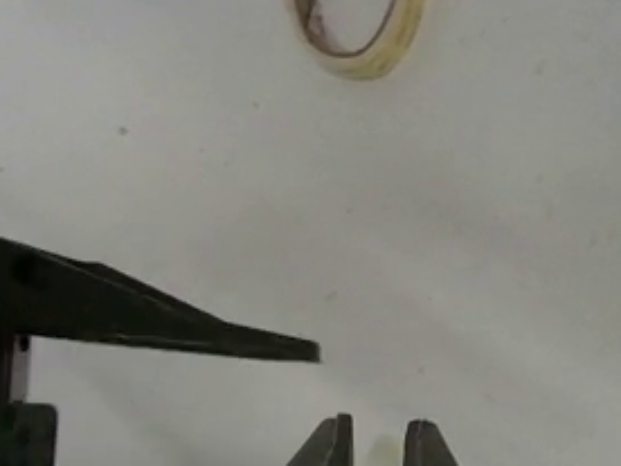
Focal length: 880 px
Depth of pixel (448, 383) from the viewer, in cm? 40.1 cm or so.
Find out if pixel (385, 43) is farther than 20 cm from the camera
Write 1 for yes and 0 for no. 1
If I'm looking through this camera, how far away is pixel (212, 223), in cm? I'd say 51.4 cm.
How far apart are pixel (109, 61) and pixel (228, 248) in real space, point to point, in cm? About 17.3 cm, straight-line.
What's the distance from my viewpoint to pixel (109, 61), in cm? Pixel (109, 61) sits about 60.0 cm away.
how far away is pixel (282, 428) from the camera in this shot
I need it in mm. Around 452 mm.
